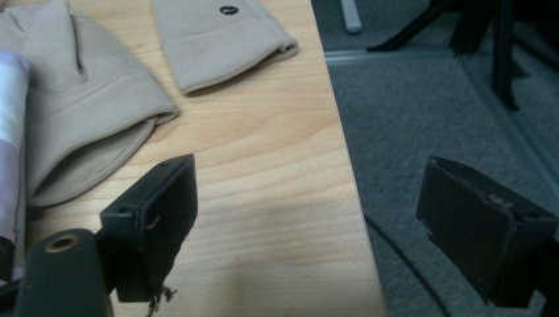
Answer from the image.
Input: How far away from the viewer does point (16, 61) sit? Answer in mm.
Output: 171
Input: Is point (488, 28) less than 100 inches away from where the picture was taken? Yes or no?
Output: Yes
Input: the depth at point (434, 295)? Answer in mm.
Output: 627
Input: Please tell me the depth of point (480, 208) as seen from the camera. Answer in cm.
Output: 6.8
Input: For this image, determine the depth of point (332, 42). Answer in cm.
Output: 128.3
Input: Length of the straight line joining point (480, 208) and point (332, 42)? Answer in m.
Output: 1.340
